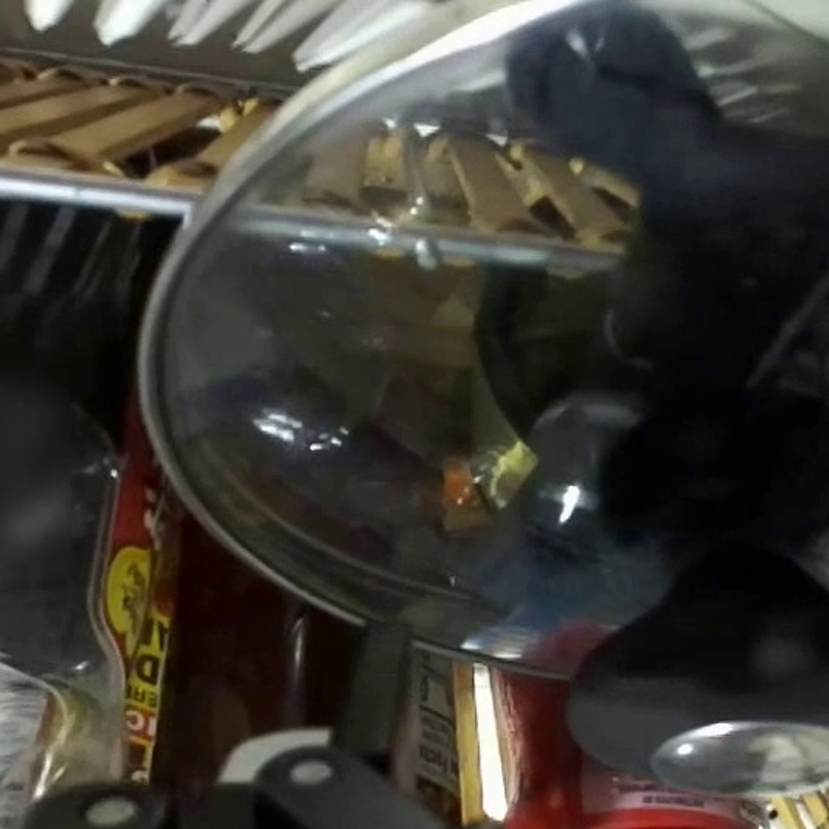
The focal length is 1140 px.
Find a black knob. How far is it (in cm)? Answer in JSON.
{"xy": [758, 660], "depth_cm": 14.9}
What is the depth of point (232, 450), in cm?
19.2
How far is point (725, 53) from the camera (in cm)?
13.0
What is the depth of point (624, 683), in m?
0.156
